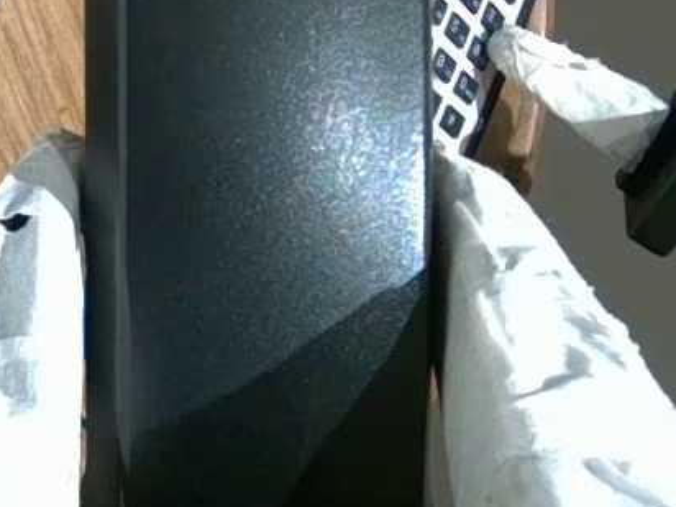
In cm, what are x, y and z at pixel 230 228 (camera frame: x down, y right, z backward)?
(-0.2, -0.9, -9.3)

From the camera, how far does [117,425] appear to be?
9.2cm

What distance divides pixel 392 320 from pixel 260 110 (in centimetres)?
2.1

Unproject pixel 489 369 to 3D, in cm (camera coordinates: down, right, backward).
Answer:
(0.8, 1.1, -8.2)

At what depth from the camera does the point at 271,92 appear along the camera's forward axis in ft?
0.307

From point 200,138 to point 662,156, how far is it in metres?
0.341

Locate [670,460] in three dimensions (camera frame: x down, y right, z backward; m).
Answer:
(0.013, 0.021, -0.073)

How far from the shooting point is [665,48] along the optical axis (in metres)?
1.133

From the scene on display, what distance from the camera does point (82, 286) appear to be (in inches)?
3.45

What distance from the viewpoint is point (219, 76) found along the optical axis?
93mm

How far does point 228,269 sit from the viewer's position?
9.3 cm

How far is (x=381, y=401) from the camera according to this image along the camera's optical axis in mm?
96

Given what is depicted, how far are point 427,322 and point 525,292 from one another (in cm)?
1.3

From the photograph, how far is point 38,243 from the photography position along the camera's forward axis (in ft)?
0.272

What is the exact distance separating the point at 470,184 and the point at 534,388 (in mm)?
26

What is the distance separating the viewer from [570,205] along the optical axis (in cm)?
115.9
